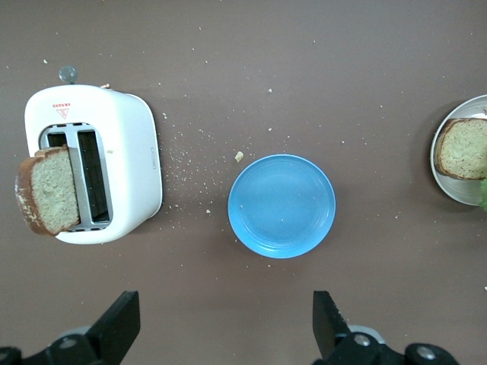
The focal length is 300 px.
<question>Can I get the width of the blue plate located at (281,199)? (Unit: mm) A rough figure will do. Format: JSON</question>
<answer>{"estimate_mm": 196}</answer>
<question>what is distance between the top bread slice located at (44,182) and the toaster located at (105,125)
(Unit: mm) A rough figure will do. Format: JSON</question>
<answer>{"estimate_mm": 100}</answer>
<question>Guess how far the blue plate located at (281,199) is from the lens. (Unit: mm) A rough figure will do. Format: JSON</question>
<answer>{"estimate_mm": 557}</answer>
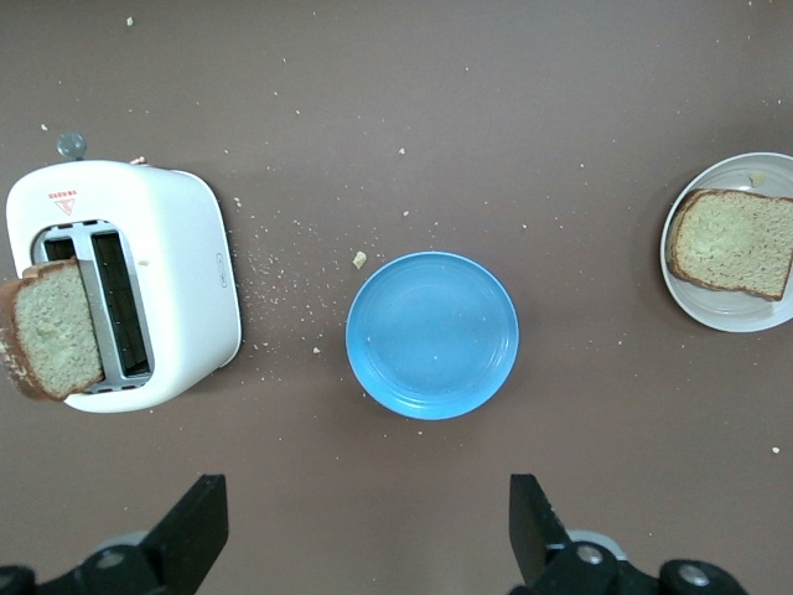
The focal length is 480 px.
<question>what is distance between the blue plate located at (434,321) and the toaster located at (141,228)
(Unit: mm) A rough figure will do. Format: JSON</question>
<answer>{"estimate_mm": 316}</answer>
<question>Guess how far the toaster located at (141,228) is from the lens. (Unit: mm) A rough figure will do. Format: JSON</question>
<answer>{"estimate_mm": 401}</answer>
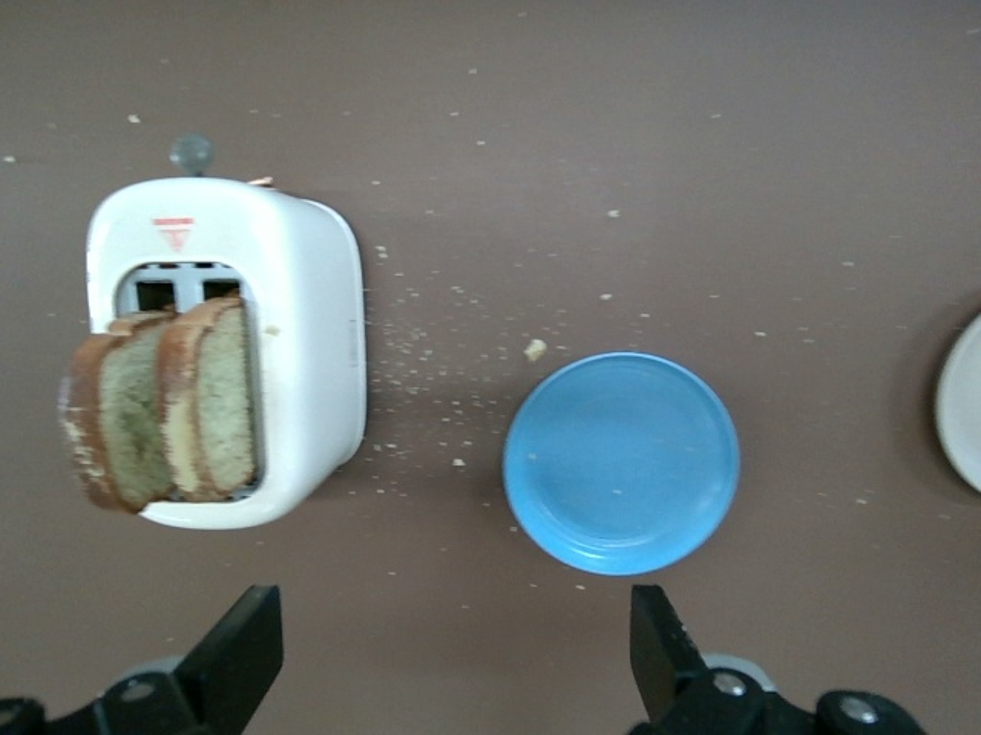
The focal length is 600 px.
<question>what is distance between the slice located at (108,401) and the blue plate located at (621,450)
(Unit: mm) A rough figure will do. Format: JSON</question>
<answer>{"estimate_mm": 383}</answer>
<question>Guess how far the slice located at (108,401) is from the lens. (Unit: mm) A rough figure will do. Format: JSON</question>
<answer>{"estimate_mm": 301}</answer>
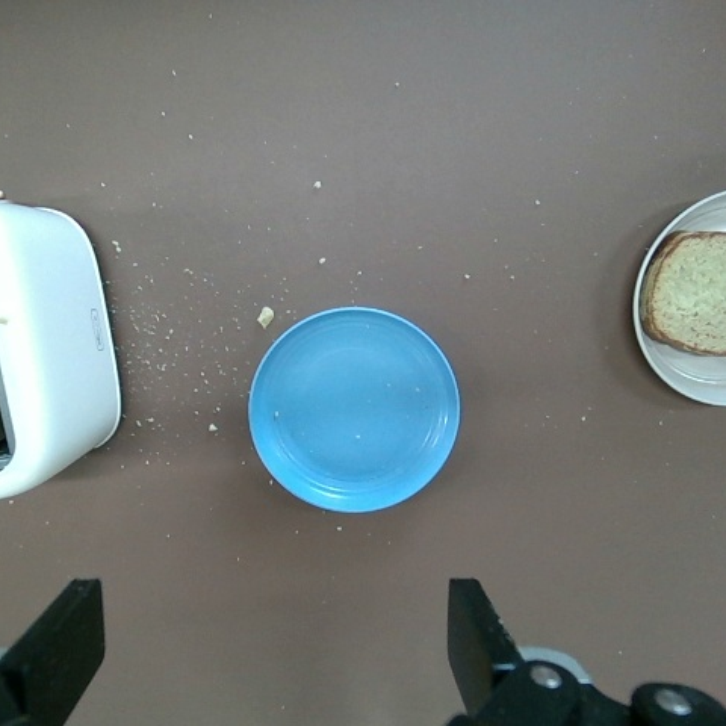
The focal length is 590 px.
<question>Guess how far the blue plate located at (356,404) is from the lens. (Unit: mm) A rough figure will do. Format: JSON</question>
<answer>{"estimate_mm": 565}</answer>
